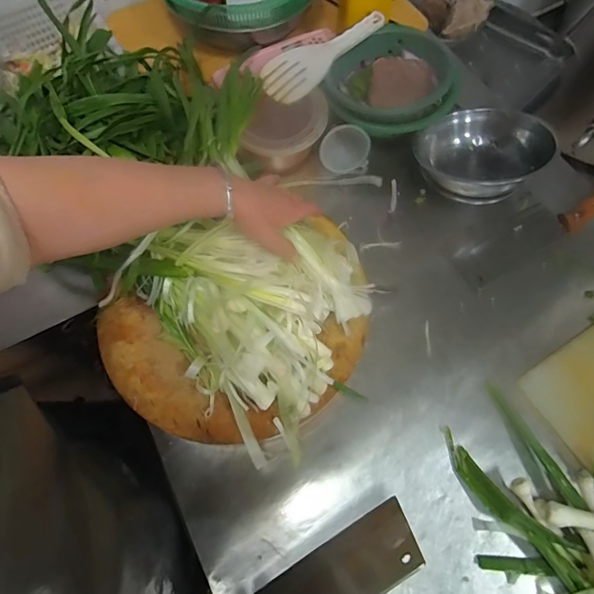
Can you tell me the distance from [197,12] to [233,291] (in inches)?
20.82

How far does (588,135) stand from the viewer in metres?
1.33

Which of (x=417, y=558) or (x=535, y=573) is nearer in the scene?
(x=417, y=558)

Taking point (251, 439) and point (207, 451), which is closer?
point (251, 439)

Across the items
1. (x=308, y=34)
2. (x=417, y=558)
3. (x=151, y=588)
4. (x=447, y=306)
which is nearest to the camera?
(x=417, y=558)

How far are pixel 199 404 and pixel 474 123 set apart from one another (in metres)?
0.62

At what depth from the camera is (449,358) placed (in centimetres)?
57.0

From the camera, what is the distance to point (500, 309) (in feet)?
1.96

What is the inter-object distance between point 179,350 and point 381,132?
47.5 centimetres

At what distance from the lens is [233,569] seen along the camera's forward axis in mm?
485

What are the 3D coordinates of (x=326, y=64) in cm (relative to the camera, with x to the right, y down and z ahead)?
(4.9, -39.1, 66.3)

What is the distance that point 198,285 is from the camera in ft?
1.60

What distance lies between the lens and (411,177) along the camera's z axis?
2.274ft

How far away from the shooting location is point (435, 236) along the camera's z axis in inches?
25.44

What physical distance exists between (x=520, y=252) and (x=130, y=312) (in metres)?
0.59

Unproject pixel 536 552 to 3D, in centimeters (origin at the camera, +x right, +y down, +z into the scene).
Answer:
(28.8, 30.8, 48.9)

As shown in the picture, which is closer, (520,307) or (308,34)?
(520,307)

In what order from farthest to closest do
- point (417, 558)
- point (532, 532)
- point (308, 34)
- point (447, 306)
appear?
point (308, 34)
point (447, 306)
point (532, 532)
point (417, 558)

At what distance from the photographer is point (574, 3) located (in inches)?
60.23

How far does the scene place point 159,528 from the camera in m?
0.46

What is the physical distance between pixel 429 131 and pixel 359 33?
21.8 centimetres

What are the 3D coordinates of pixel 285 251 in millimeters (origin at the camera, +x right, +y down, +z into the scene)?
(-13, -52, 455)

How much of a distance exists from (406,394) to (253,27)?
67.2cm
